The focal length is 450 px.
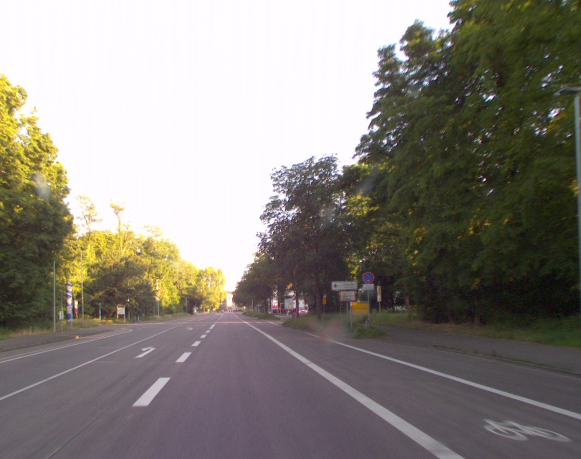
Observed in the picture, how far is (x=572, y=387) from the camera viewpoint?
382 inches

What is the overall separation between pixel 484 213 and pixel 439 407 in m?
15.3

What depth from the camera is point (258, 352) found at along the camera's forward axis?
1572 centimetres

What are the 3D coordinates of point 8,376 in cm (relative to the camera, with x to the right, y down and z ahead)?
(-758, 380, 1067)

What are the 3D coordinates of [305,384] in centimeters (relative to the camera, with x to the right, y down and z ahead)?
(27, 313, 908)

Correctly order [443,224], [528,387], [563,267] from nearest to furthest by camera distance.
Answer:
[528,387] < [563,267] < [443,224]

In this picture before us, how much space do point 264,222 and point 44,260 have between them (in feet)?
59.1

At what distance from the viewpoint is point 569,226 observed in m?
19.8

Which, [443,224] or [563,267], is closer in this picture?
[563,267]

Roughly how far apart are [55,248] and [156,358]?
2055 centimetres

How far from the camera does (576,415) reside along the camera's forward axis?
6.95 metres

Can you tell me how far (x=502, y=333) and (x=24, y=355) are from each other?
20739 millimetres

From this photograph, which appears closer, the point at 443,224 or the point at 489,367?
the point at 489,367

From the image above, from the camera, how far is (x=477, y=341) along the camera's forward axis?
1921 cm

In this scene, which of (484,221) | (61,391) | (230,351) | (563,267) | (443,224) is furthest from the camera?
(484,221)

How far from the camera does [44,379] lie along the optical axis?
988 centimetres

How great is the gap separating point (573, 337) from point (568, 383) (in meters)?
7.47

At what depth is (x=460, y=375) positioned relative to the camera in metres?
11.0

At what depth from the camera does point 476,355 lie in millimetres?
15467

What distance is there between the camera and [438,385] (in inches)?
368

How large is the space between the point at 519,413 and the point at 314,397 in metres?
3.00

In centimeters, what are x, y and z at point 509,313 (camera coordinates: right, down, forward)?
(1051, 424, 2386)

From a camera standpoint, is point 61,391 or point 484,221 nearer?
point 61,391
